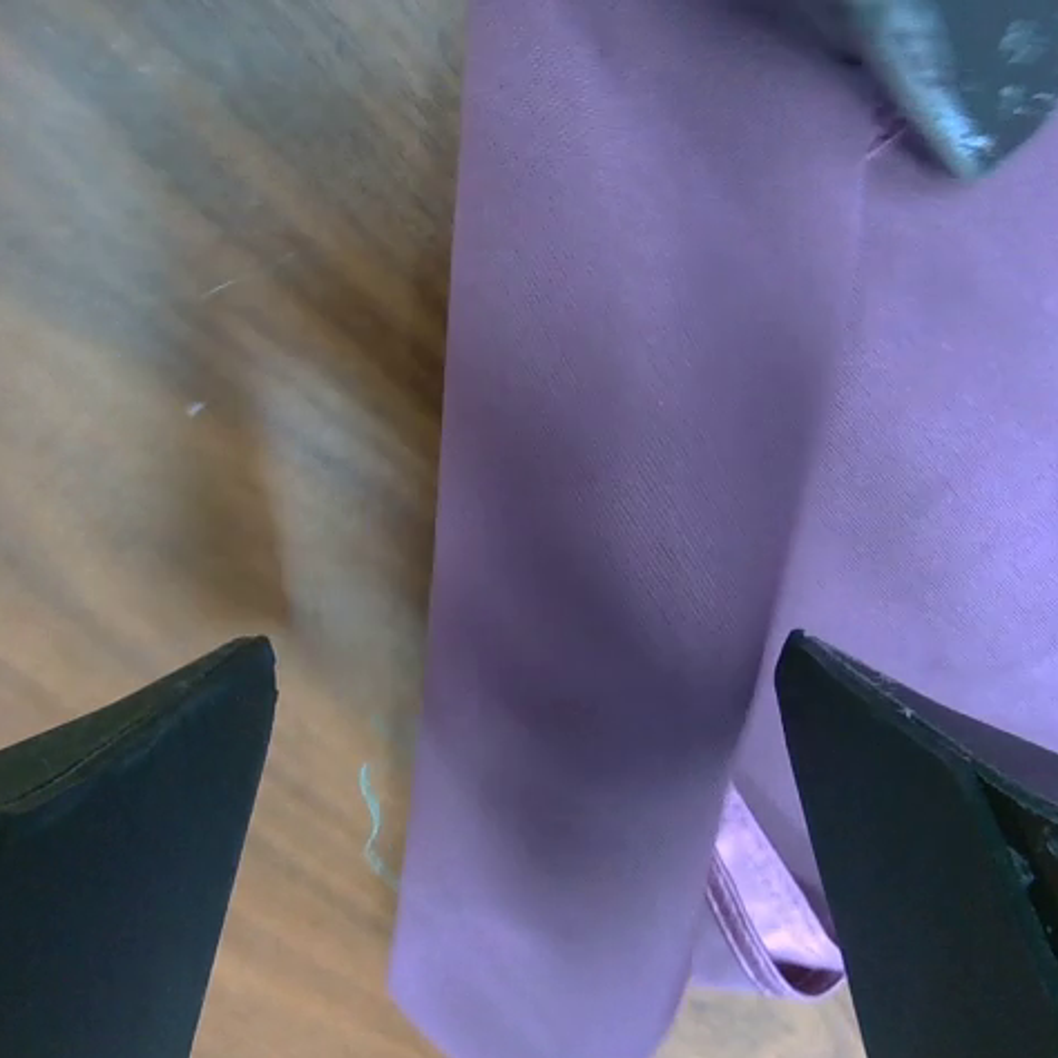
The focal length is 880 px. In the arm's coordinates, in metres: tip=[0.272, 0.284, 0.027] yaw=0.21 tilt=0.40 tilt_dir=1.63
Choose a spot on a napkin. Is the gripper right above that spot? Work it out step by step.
Napkin: at (614, 561)
Where the gripper would land: (523, 655)
Offset right in the image ≈ 0.014 m
Offset up in the image ≈ 0.021 m
Image right, in the arm's axes = (cos(yaw), sin(yaw)) = (cos(0.21), sin(0.21)) = (0.978, 0.208)
Image up, in the arm's axes = (-sin(yaw), cos(yaw)) = (-0.208, 0.978)
Move = offset right × image right + offset up × image up = 0.014 × (0.978, 0.208) + 0.021 × (-0.208, 0.978) = (0.009, 0.023) m
Target = tip + move = (0.272, 0.284) + (0.009, 0.023) = (0.281, 0.307) m
Distance to move = √(0.009² + 0.023²) = 0.025 m
Lined up (within 0.02 m)? 0.025 ≥ 0.02, so no
